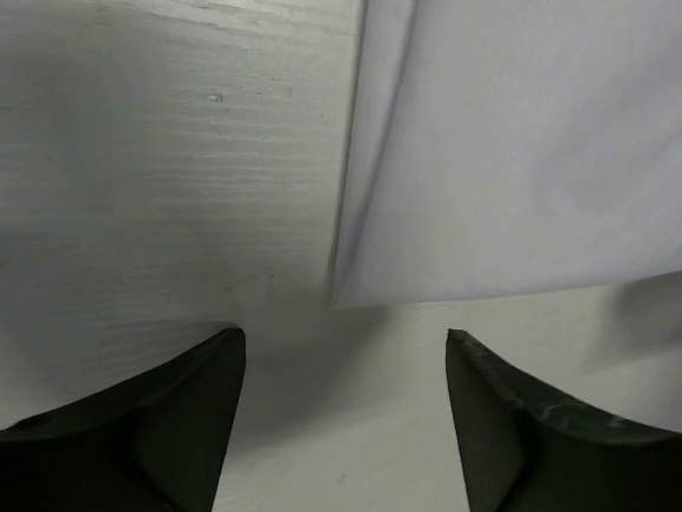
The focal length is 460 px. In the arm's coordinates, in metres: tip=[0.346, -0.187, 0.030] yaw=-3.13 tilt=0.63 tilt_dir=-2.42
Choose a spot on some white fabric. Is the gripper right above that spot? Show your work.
White fabric: at (547, 144)
Spot straight below the gripper: (320, 314)
Error right in the picture: about 0.094 m
Error up in the picture: about 0.051 m
Picture right, in the arm's axes = (cos(yaw), sin(yaw)) = (cos(-3.13), sin(-3.13)) = (-1.000, -0.012)
Picture up, in the arm's axes = (-sin(yaw), cos(yaw)) = (0.012, -1.000)
Move = error right * picture right + error up * picture up = 0.094 * (-1.000, -0.012) + 0.051 * (0.012, -1.000) = (-0.093, -0.052) m
Goal = tip + move = (0.346, -0.187) + (-0.093, -0.052) = (0.253, -0.239) m
Length of the move = sqrt((-0.093)^2 + (-0.052)^2) = 0.107 m
Lined up (within 0.02 m)? 0.107 >= 0.02, so no
